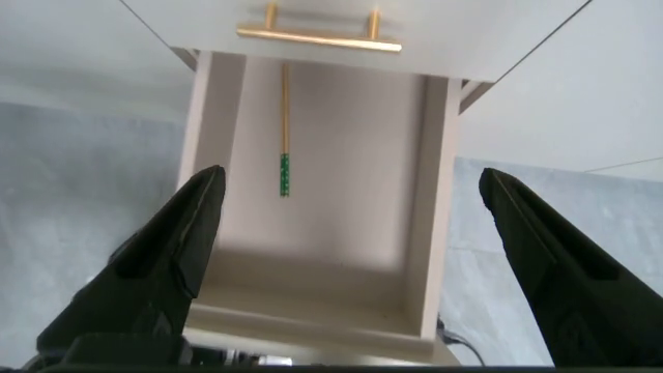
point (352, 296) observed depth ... 52.4 cm
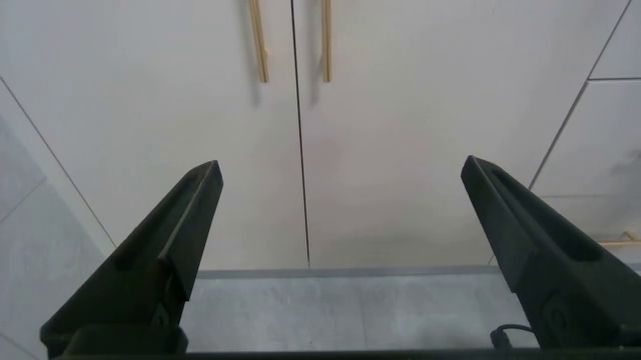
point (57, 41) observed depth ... 35.8 cm
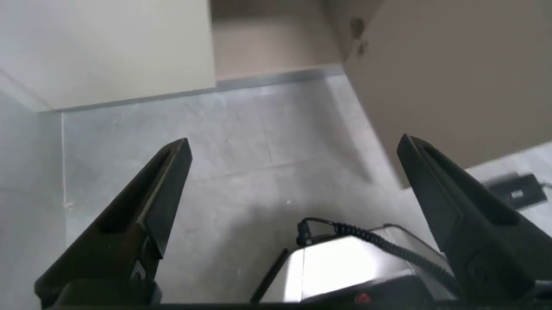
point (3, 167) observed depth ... 51.4 cm
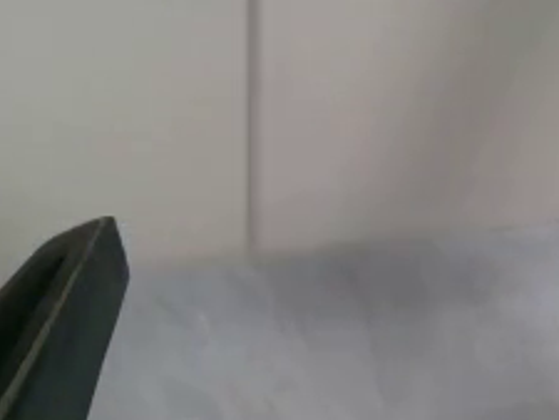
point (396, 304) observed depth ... 81.9 cm
